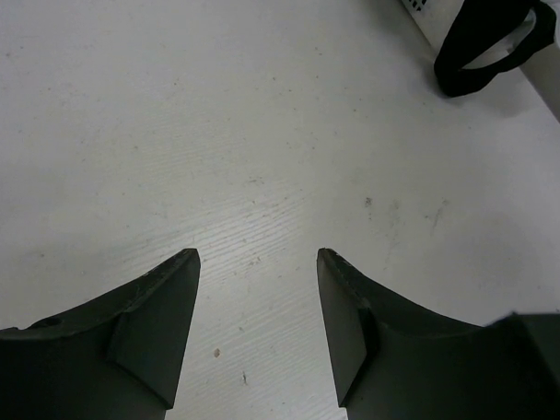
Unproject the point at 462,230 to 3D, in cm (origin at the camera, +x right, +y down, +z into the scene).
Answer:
(19.5, 2.2, 38.7)

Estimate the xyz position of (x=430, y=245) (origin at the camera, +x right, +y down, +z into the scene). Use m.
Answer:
(0.151, 0.036, 0.364)

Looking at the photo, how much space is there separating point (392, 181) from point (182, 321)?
30.4 centimetres

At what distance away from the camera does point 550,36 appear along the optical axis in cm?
41.7

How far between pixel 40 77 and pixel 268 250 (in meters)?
0.24

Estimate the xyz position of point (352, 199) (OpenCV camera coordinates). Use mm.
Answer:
(70, -10, 352)

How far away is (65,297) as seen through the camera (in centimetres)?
23.7

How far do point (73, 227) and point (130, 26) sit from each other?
208 mm

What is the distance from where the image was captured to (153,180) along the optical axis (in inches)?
11.44

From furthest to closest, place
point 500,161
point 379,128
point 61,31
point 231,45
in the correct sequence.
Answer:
point 500,161
point 379,128
point 231,45
point 61,31

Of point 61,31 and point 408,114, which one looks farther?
point 408,114

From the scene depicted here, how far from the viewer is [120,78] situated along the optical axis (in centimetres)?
31.6

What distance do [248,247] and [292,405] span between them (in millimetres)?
125

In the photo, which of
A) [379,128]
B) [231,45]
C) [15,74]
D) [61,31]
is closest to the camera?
[15,74]

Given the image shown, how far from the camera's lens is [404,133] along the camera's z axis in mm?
413

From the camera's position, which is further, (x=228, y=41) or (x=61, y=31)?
(x=228, y=41)

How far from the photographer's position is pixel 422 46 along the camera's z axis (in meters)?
0.49

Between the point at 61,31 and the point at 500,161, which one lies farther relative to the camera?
the point at 500,161

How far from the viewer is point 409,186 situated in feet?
1.26

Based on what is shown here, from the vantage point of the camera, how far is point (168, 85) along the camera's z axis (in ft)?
1.08

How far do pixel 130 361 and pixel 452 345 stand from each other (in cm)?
6.7

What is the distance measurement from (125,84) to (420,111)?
1.078 ft

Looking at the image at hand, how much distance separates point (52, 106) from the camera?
0.936ft
